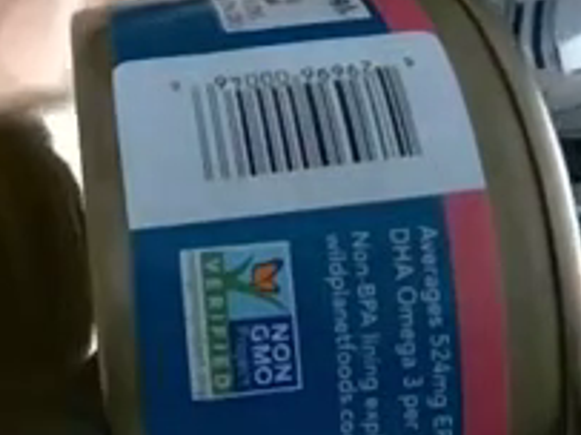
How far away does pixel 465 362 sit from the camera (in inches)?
3.26

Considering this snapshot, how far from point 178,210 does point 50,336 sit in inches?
2.45

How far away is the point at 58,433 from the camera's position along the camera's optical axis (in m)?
0.078

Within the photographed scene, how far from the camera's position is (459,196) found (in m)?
0.085

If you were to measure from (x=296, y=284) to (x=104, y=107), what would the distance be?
2.5 centimetres

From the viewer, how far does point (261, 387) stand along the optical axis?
3.17 inches

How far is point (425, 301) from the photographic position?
0.083 metres

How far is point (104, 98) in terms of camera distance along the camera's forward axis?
88 mm

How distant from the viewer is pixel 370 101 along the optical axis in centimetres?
8.9

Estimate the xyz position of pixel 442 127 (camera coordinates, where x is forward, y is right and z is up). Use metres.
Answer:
(0.088, 0.014, 0.008)

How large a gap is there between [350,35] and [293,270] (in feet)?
0.086

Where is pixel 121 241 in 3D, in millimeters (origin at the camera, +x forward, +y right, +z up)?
(82, -15, -2)

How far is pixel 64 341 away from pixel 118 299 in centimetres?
6.1

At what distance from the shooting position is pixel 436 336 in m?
0.083

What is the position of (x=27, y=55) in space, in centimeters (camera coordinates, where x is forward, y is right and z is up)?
(38.9, -11.1, 6.8)

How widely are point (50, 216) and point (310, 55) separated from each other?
2.41 inches

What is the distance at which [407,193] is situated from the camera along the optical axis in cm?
8.5
